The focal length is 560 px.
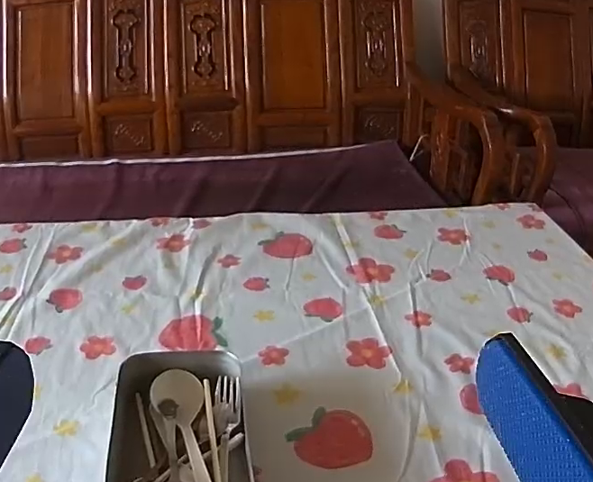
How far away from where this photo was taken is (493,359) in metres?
0.111

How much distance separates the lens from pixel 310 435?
1.731 feet

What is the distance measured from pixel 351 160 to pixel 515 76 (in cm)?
59.9

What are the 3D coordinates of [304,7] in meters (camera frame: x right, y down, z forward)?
(0.027, -0.635, 1.422)

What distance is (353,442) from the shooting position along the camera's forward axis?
0.519 meters

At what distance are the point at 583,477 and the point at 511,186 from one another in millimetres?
1212

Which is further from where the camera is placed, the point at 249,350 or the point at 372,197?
the point at 372,197

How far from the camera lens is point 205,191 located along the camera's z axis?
1.264m

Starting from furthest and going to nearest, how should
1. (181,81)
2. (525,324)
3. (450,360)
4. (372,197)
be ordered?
(181,81), (372,197), (525,324), (450,360)

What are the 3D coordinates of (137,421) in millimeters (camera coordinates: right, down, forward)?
(-157, 185, 525)

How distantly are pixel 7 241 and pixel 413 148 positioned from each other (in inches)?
41.78

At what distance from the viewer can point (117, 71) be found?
1.416 m

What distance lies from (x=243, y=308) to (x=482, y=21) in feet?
4.042

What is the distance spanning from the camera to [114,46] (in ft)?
4.584

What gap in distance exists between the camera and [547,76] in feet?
5.042

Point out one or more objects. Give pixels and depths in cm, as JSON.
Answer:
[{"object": "grey rectangular metal tin", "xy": [179, 456], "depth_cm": 48.0}, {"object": "strawberry-and-flower printed white tablecloth", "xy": [374, 323], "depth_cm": 68.5}]

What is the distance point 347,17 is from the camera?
56.58 inches

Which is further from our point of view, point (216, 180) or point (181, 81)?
point (181, 81)
